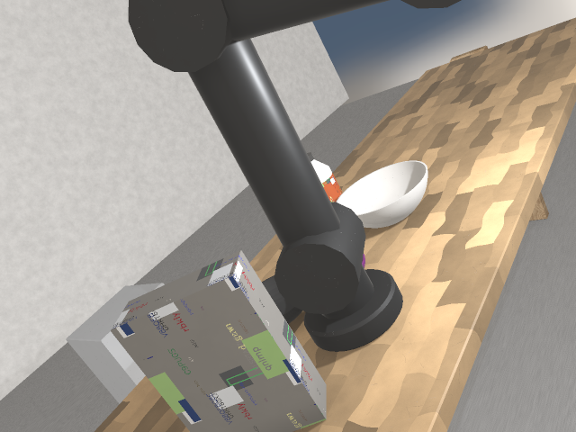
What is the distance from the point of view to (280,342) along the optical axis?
58.9 centimetres

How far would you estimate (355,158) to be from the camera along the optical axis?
1.395m

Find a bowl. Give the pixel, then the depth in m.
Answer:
[387, 192], 1.050 m

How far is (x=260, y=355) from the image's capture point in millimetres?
586

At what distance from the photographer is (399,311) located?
0.715 metres

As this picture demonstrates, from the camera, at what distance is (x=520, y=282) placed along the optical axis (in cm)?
199.7

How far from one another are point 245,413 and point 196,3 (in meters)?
0.458

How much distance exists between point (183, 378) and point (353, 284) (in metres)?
0.232

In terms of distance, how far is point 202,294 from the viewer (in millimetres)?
558

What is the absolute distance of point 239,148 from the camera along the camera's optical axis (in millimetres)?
634

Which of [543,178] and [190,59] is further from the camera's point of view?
[543,178]

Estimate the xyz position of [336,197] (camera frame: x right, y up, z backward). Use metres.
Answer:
(0.100, 0.038, -1.098)

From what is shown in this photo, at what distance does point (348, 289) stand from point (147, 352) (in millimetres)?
253

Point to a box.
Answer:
(223,353)

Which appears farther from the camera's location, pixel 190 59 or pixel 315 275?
pixel 315 275

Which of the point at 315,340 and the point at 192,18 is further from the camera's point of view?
the point at 315,340

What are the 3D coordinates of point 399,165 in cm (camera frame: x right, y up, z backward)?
(21.9, 10.0, -103.5)

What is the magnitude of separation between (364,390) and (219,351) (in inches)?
7.13

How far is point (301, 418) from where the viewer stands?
618 mm
